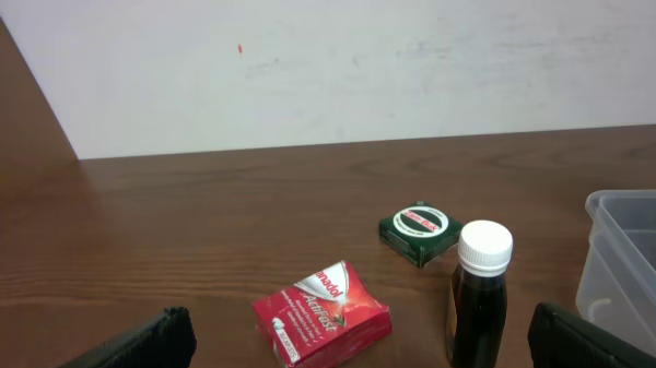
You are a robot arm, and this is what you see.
If a vertical line through the gripper splits the frame and I delete the piece lacking the white ribbed cap at pixel (484, 238), is it the left or right piece that gets deleted?
1) right
2) left
=> 2
If y coordinates were measured upward from the bottom edge of the photo, which of the small dark bottle at pixel (477, 304) or the white ribbed cap at pixel (484, 238) would have the smaller y?
1) the small dark bottle
2) the white ribbed cap
=> 1
